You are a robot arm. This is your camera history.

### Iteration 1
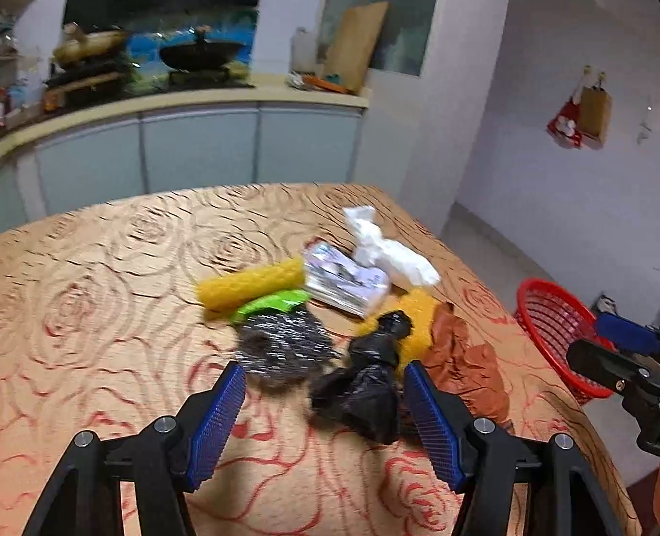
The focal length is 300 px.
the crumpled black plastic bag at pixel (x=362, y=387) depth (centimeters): 14

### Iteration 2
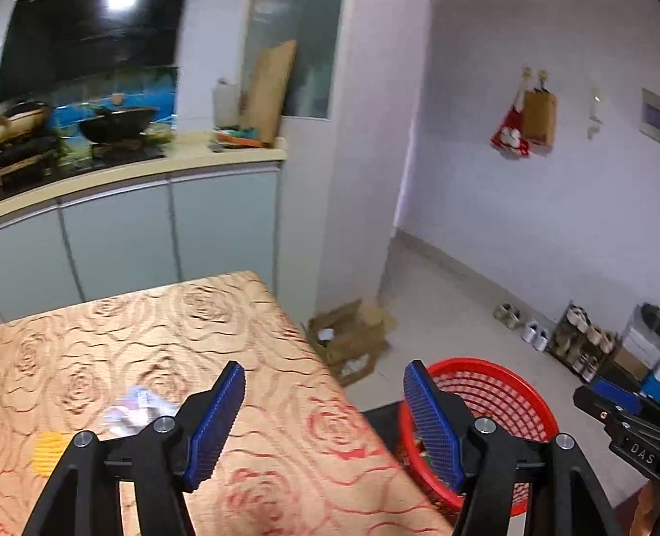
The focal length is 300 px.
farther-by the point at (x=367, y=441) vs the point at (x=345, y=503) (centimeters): 5
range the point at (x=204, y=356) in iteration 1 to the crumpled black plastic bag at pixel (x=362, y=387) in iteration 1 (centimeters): 11

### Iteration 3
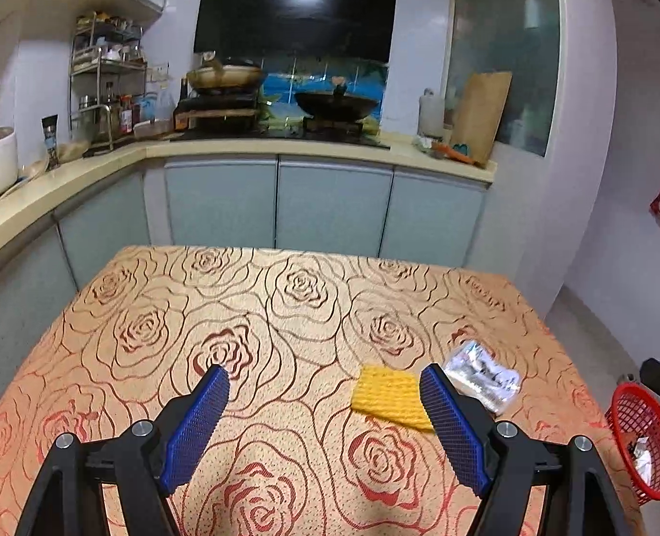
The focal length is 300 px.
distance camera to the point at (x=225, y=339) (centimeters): 27
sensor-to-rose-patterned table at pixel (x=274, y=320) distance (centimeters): 30
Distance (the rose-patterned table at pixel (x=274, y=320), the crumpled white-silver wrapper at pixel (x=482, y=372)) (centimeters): 21
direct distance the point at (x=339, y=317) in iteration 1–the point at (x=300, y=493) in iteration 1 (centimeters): 14
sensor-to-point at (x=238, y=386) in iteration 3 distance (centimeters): 22
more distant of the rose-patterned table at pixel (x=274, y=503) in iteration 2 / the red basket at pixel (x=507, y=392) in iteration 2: red basket
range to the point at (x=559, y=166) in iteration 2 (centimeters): 129
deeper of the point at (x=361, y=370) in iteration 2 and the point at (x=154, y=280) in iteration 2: point at (x=361, y=370) in iteration 2
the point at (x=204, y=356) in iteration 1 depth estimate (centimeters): 18
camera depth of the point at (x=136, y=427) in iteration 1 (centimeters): 13
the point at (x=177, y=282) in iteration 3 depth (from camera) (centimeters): 34
